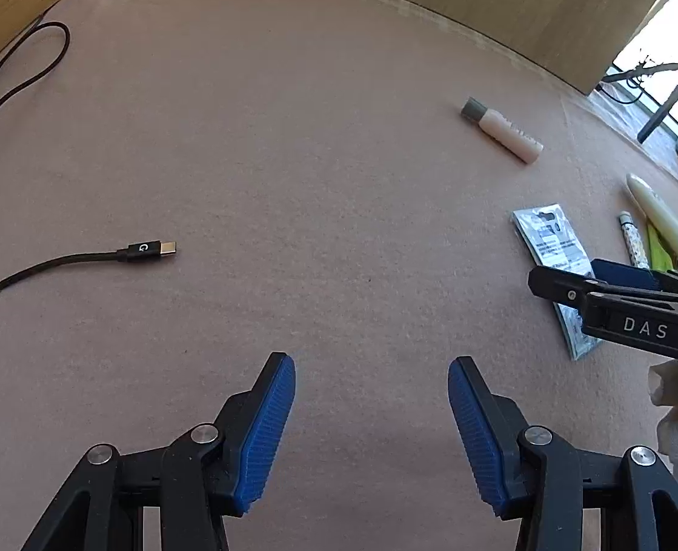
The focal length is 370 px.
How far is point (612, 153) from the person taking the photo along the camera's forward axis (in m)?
0.34

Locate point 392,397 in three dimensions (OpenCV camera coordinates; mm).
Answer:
(25, 58, 169)

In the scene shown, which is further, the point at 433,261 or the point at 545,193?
the point at 545,193

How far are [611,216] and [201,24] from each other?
400 mm

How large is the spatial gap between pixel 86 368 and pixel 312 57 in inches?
9.97

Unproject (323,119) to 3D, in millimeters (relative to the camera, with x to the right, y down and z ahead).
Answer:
(-11, -100, 225)

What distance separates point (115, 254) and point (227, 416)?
114 mm

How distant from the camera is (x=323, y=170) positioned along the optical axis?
0.21 meters

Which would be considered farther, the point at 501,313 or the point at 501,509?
the point at 501,313

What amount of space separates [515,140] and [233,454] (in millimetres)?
280

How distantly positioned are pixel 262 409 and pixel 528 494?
0.07 m

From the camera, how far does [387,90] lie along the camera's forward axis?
0.26m

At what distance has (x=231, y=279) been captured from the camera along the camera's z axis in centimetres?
17.1

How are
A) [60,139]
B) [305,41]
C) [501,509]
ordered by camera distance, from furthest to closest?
[305,41] > [60,139] > [501,509]

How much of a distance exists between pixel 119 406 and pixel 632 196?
474mm

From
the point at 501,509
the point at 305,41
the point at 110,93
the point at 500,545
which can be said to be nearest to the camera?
the point at 501,509

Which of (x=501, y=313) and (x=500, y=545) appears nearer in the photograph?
(x=500, y=545)

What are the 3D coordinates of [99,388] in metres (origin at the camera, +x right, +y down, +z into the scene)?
(-0.106, 0.050, 0.135)

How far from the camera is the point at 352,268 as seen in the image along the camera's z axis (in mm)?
190

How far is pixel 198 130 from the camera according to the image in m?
0.20

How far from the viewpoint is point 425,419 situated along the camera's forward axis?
0.17m

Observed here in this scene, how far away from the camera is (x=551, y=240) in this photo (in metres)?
0.23

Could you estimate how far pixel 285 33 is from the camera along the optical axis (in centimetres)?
25.6
